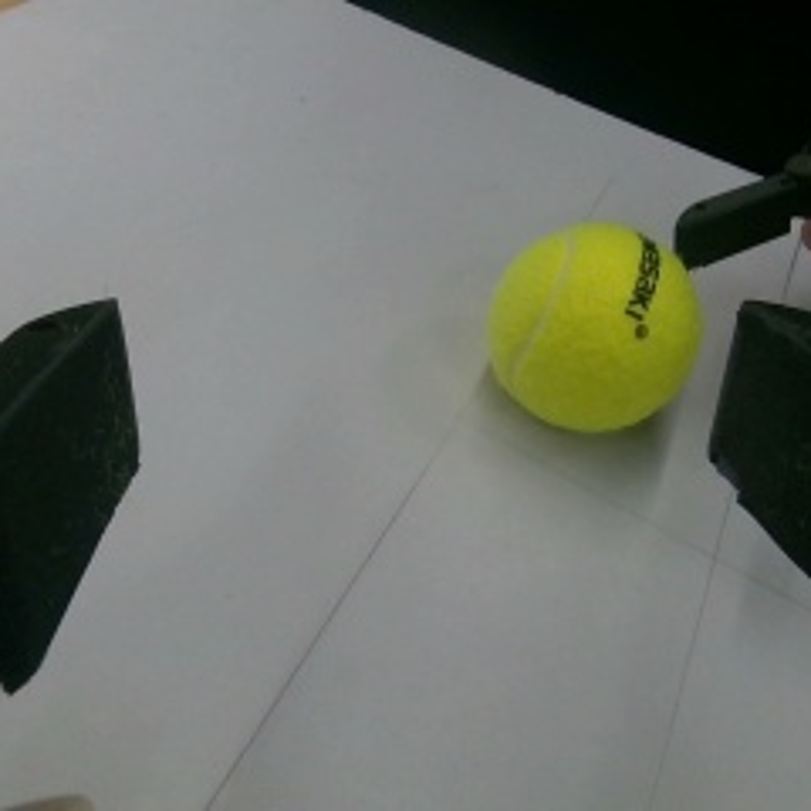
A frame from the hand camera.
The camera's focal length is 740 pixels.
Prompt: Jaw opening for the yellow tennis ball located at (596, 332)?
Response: Edge to edge, the yellow tennis ball located at (596, 332) spans 6.3 cm.

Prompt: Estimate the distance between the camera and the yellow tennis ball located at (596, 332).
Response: The z-distance from the camera to the yellow tennis ball located at (596, 332) is 20.8 cm.

